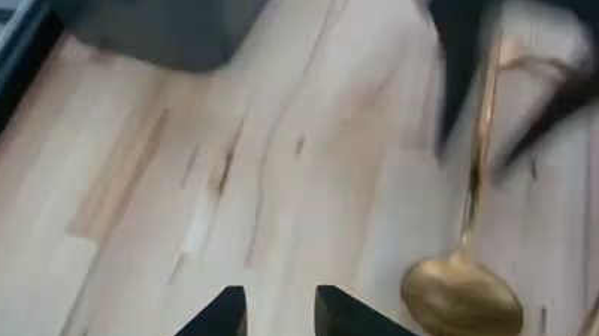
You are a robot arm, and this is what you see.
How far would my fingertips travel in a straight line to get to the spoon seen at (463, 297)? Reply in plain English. Straight-line range from the fingertips to the spoon seen at (463, 297): 133 millimetres.
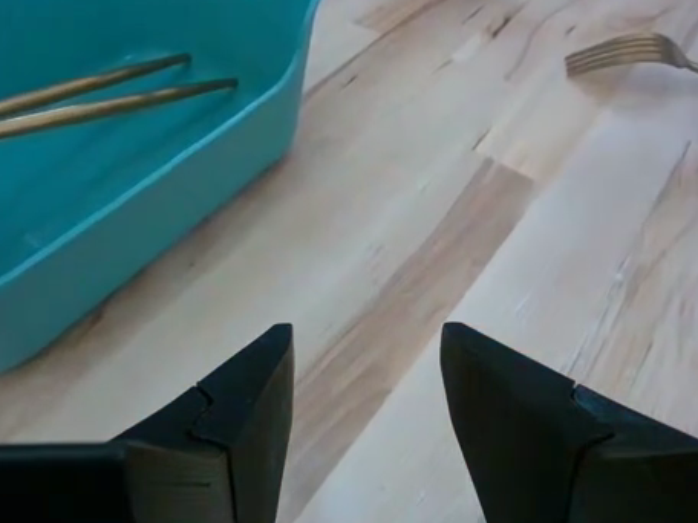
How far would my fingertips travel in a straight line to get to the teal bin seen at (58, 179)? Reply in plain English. Straight-line range from the fingertips to the teal bin seen at (58, 179): 183 millimetres.
